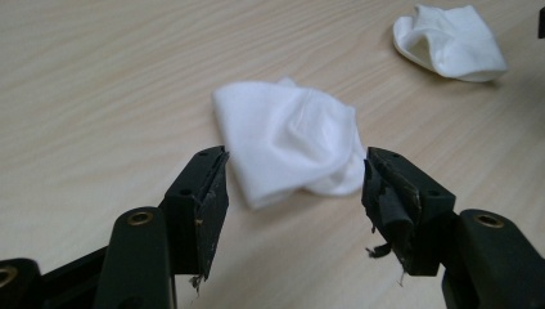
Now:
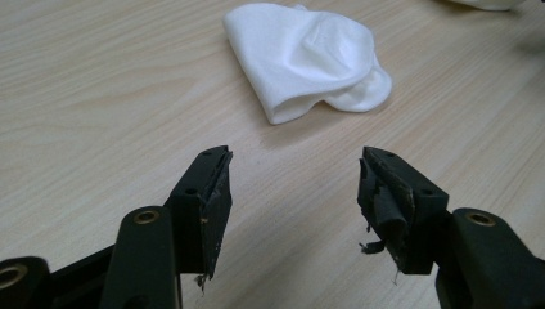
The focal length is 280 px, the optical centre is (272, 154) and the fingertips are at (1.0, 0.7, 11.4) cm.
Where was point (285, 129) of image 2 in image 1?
[265, 213]
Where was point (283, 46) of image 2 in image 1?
[268, 126]
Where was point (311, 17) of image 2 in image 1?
[297, 93]
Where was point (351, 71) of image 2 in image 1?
[332, 156]
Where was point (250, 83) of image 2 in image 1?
[232, 166]
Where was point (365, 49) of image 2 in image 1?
[347, 132]
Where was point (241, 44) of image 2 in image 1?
[226, 126]
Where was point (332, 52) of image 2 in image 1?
[314, 137]
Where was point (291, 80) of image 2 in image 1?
[273, 168]
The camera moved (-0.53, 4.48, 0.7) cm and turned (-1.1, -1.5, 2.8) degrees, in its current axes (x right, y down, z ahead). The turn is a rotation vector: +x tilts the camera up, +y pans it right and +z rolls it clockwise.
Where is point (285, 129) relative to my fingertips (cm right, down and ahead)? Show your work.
Same point in image 1: (265, 213)
Lens distortion: small
Corrected for the turn = (265, 213) rotated by (1.1, 1.5, -2.8) degrees = (275, 207)
Shift in y = 207 - 129 = 78 px
Pixels from centre = 207 - 154 = 53 px
Depth = (focal length × move down - pixels from centre × move ahead) / shift = (280 × 4.48 - 53 × 0.7) / 78 = (1254.4 - 37.1) / 78 = 1217.3 / 78 = 15.6 cm
Right of the camera = (x - centre x) × depth / focal length = (285 - 272) × 15.6 / 280 = 0.7 cm
Down from the camera = (y - centre y) × depth / focal length = (129 - 154) × 15.6 / 280 = -1.4 cm
From the fingertips = (right, down, depth) - fingertips = (0.7, -1.4, 15.6) - (1.0, 0.7, 11.4) = (-0.3, -2.1, 4.2) cm
Between the fingers? no
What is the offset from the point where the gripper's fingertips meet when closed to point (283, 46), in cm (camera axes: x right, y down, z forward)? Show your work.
Same point in image 1: (268, 126)
Lens distortion: small
Corrected for the turn = (268, 126) rotated by (1.1, 1.5, -2.8) degrees = (274, 121)
Shift in y = 121 - 46 = 75 px
Pixels from centre = 121 - 154 = -33 px
Depth = (focal length × move down - pixels from centre × move ahead) / shift = (280 × 4.48 - (-33) × 0.7) / 75 = (1254.4 - (-23.1)) / 75 = 1277.5 / 75 = 17.0 cm
Right of the camera = (x - centre x) × depth / focal length = (283 - 272) × 17.0 / 280 = 0.7 cm
Down from the camera = (y - centre y) × depth / focal length = (46 - 154) × 17.0 / 280 = -6.6 cm
From the fingertips = (right, down, depth) - fingertips = (0.7, -6.6, 17.0) - (1.0, 0.7, 11.4) = (-0.3, -7.3, 5.6) cm
Between the fingers? no
